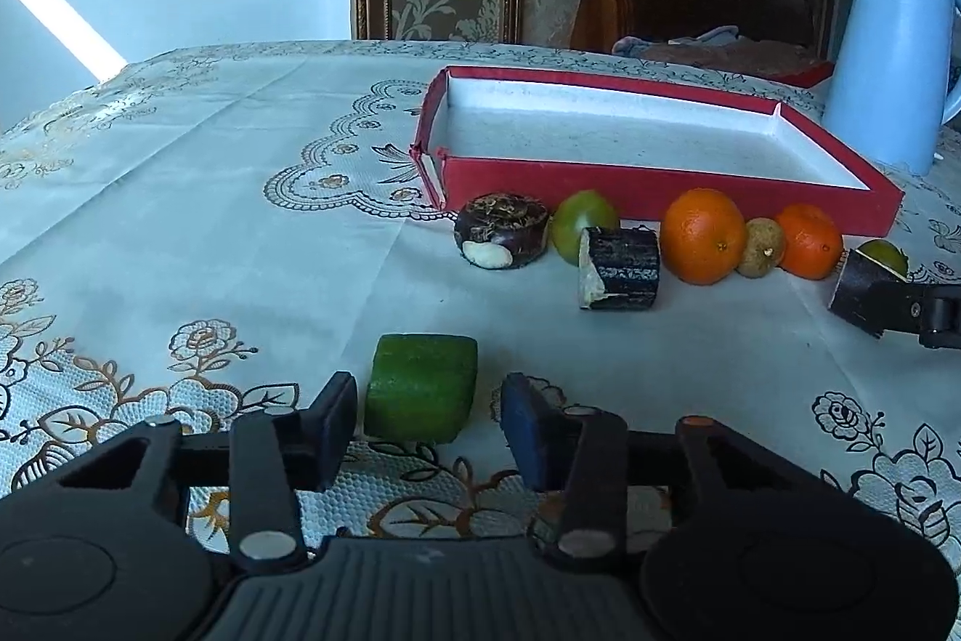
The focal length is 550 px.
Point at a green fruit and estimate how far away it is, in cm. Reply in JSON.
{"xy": [585, 208], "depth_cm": 23.4}
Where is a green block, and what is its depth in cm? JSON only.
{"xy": [420, 395], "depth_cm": 14.6}
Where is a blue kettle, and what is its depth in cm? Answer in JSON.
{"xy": [868, 107], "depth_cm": 41.0}
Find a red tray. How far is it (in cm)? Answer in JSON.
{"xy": [541, 133], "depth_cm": 38.9}
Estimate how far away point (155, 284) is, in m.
0.22
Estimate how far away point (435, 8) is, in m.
1.01
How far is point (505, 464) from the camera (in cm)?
14.9
